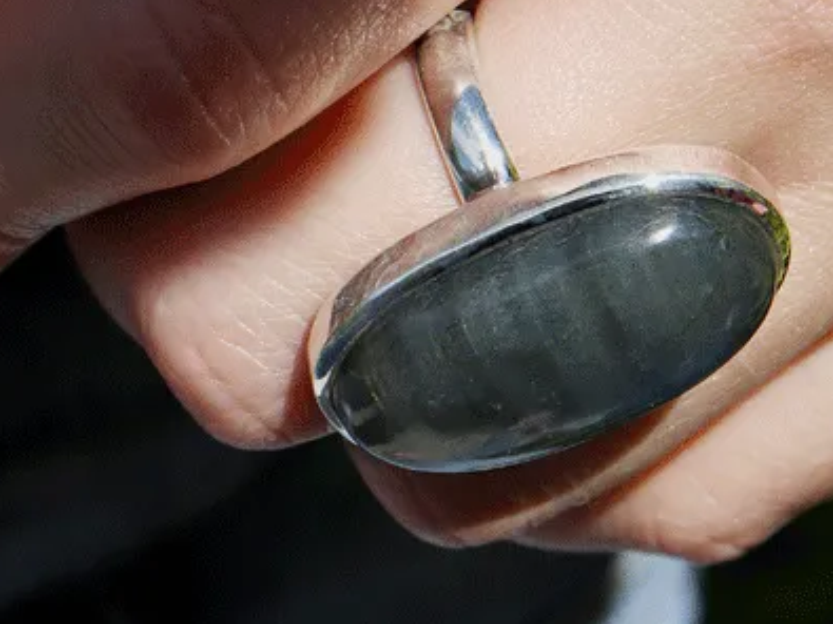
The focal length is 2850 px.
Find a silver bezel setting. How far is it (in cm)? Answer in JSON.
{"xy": [524, 218], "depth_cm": 21.0}
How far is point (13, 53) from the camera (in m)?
0.215
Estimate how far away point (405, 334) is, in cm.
21.4
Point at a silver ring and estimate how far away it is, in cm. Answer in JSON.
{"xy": [540, 294], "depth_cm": 21.3}
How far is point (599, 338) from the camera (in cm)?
21.6
